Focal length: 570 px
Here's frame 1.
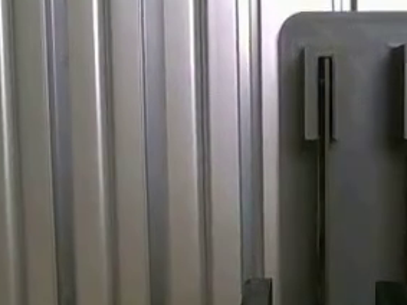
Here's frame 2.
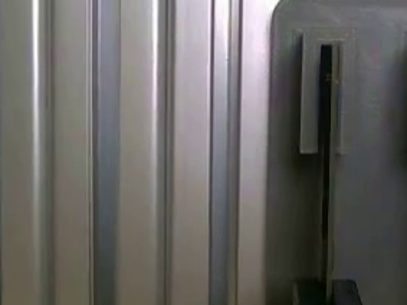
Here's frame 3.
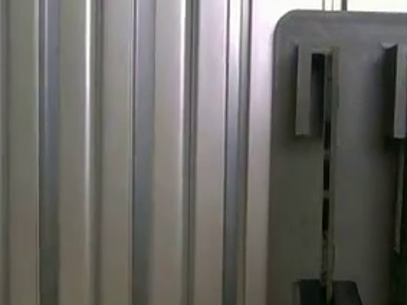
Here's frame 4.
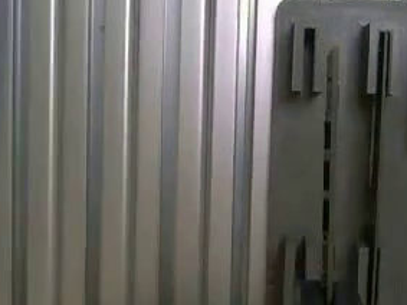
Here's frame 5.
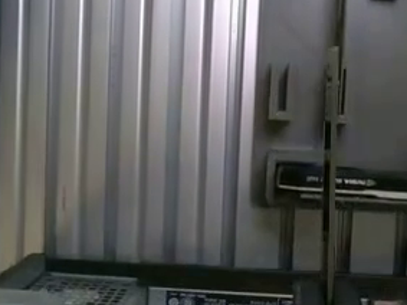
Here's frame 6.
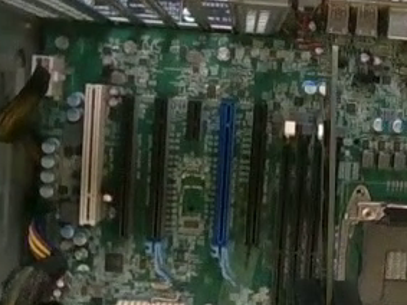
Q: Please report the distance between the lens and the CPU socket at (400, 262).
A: 14 inches
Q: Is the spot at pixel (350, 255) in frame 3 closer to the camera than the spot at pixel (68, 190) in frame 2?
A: No
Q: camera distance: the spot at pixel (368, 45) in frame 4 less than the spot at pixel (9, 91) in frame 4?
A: Yes
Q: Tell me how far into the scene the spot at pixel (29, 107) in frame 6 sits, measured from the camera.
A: 12 inches
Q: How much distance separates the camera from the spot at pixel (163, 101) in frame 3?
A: 9 inches
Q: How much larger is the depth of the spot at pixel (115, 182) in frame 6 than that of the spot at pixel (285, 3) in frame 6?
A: 5 inches
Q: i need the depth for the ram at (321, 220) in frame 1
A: 9 inches
